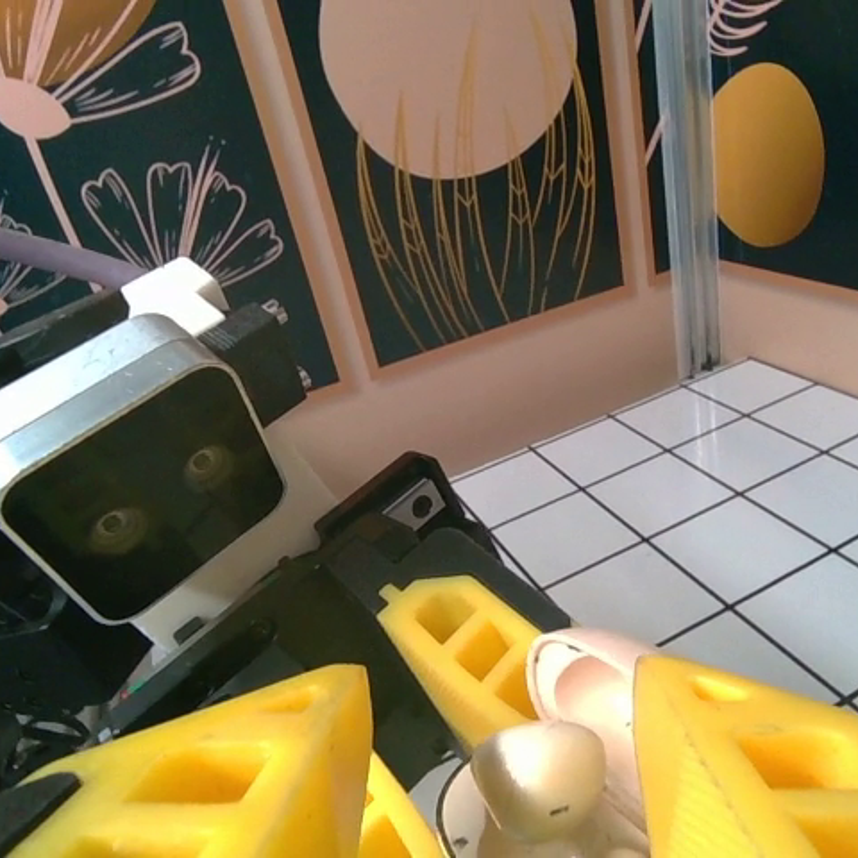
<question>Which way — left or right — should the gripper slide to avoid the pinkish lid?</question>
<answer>Left</answer>
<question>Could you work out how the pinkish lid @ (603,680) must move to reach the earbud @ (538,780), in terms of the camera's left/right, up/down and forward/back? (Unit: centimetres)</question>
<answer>Left 1.0 cm, down 0.9 cm, back 1.3 cm</answer>
